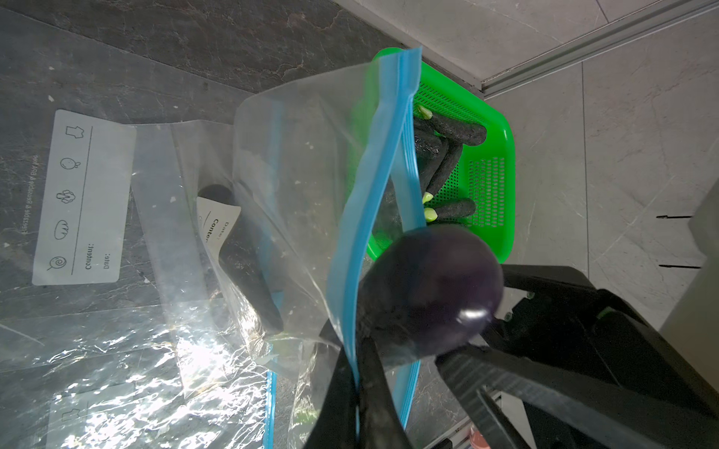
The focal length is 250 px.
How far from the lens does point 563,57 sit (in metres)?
0.547

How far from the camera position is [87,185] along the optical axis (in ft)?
0.735

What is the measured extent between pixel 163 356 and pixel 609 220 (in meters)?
0.746

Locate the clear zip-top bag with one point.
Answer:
(311, 174)

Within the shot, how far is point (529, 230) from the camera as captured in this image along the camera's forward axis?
61.2cm

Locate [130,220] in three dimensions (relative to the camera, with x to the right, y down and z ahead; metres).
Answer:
(-0.218, 0.005, 0.240)

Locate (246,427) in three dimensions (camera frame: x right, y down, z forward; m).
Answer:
(-0.131, 0.233, 0.294)

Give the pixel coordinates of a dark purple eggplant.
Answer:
[427, 287]

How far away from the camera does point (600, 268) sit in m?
0.505

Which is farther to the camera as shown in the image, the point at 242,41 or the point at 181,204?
the point at 242,41

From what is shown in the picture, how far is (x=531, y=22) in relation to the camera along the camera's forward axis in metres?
0.479

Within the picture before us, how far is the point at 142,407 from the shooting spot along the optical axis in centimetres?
24.3

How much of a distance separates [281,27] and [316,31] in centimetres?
5.2

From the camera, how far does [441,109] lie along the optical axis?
1.416ft

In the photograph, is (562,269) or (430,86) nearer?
(562,269)

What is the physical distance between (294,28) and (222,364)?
0.405 meters

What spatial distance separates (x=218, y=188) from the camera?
0.284m

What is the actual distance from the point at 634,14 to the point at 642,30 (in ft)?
0.099

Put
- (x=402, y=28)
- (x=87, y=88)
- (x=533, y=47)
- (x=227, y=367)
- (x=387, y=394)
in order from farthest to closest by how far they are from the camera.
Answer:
(x=533, y=47) > (x=402, y=28) > (x=227, y=367) > (x=87, y=88) > (x=387, y=394)
